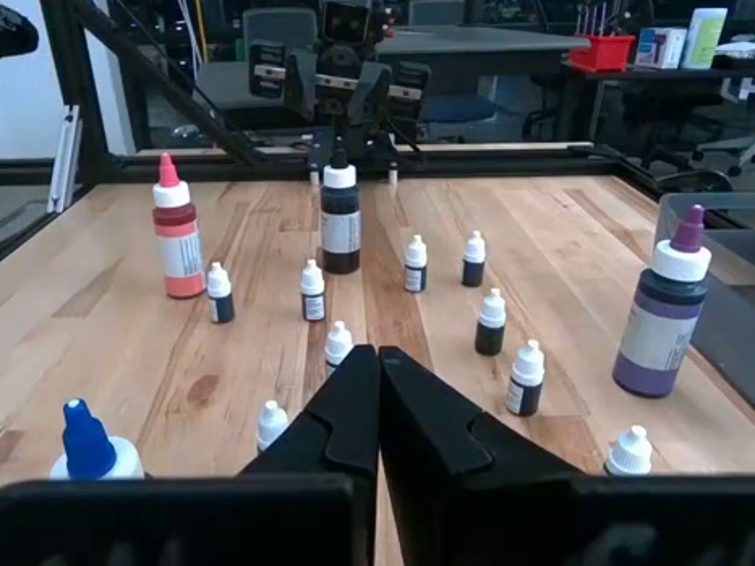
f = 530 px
A curtain drawn sideways across the camera's view hides the tiny white-capped bottle at (313, 284) sooner than the white cap at (631, 454). Was it drawn from the left or right? Answer: left
Suppose a bug flipped the camera feed horizontally. Would the white cap at (631, 454) then show up to the left or right of the tiny white-capped bottle at (313, 284)? Answer: left
Would moving the gripper right in the camera's view bring it closer to the small bottle at (528, 365)? Answer: yes
A caption banner slides in from one edge of the photo. From which edge, top or bottom, must it come to cover the small bottle at (528, 365) before the white cap at (631, 454)? Answer: top
If this photo were converted to a disparity image with closer points shown lighter, which would be darker, the white cap at (631, 454) or the tiny white-capped bottle at (313, 284)? Answer: the tiny white-capped bottle
